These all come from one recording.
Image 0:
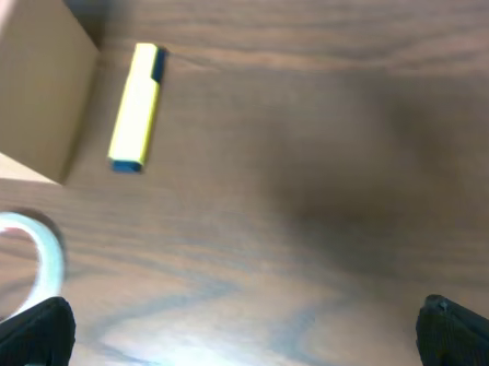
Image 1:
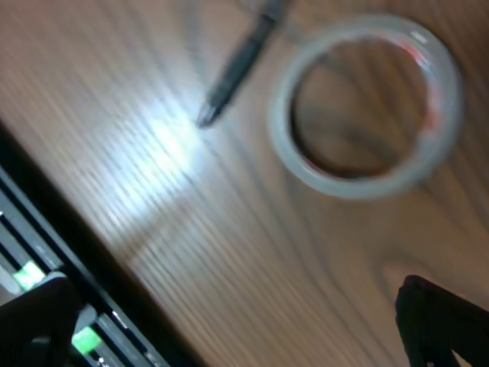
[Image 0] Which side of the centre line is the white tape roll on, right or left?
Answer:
left
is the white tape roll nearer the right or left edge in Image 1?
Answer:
right
